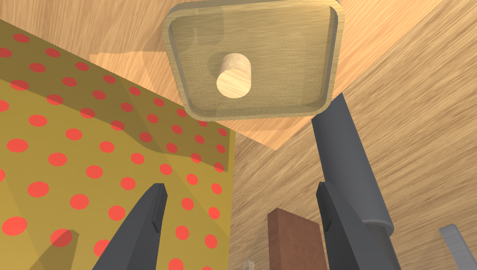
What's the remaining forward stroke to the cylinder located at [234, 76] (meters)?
0.13 m from the fingertips.

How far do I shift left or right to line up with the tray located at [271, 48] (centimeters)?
Just about 3 cm right.

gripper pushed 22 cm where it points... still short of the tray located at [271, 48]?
no

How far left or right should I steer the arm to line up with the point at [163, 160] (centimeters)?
11 cm left, approximately.

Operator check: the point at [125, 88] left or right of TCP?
Looks like left.

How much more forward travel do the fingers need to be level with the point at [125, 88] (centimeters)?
About 30 cm along the axis.

